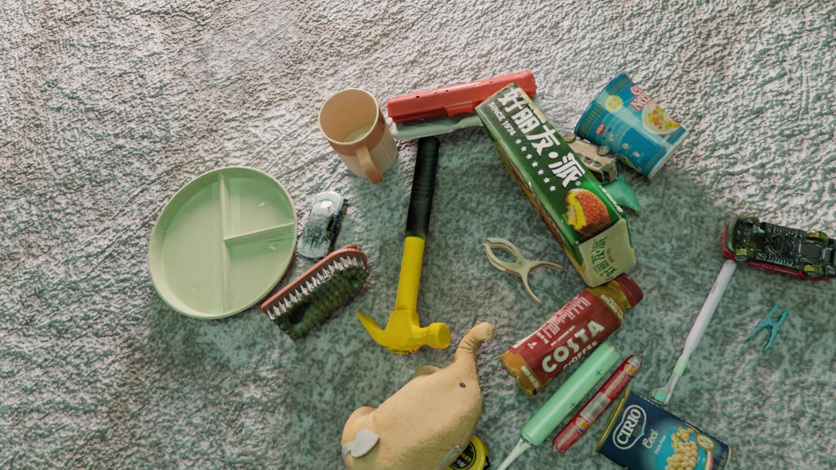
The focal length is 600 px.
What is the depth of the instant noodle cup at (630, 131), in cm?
74.1
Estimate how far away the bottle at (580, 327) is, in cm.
68.4
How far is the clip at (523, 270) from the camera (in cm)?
74.1
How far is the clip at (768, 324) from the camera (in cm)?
66.1
